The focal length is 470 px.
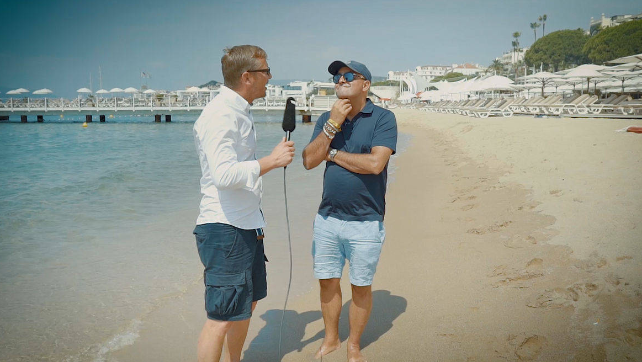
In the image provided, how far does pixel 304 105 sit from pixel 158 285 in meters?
62.7

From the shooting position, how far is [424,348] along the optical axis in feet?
10.4

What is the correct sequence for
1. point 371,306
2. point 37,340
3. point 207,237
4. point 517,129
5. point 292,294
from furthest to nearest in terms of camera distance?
point 517,129, point 292,294, point 37,340, point 371,306, point 207,237

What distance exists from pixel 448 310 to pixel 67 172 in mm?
16079

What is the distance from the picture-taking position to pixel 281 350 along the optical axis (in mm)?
3394

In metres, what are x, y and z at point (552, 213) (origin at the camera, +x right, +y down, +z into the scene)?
(2.59, 0.37, 5.29)

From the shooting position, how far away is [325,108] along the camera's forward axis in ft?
215

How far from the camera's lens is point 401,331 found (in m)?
3.45

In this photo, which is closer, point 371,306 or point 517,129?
point 371,306

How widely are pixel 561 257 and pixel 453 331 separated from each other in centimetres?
136

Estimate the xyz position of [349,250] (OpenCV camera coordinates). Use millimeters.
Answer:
(176, 438, 2964)

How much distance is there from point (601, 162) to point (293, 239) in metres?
5.18

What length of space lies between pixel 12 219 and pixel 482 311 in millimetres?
8516

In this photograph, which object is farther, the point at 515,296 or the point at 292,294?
the point at 292,294

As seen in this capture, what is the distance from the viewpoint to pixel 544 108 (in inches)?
1119

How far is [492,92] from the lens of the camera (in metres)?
58.3

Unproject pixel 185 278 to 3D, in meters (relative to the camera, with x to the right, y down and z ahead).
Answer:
(-1.45, 1.05, 5.06)

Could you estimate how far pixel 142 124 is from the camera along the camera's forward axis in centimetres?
6347

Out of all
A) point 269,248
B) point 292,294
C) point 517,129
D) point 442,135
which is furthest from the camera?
point 442,135

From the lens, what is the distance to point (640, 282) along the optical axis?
322 cm

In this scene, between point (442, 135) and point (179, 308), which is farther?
point (442, 135)

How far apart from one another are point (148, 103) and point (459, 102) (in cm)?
4388

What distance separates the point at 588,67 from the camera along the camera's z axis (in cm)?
2981
